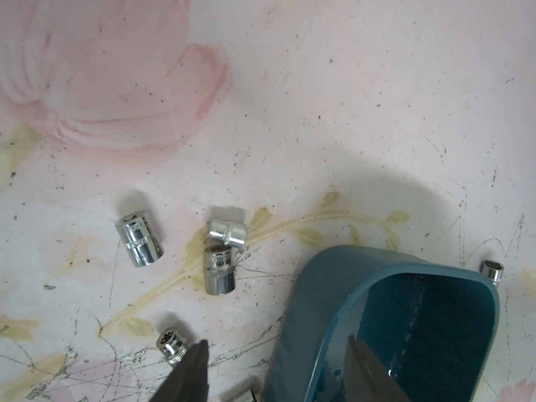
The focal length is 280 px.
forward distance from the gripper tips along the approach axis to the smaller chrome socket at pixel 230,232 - 8.3 centimeters
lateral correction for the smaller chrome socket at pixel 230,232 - Left by 3.0 centimeters
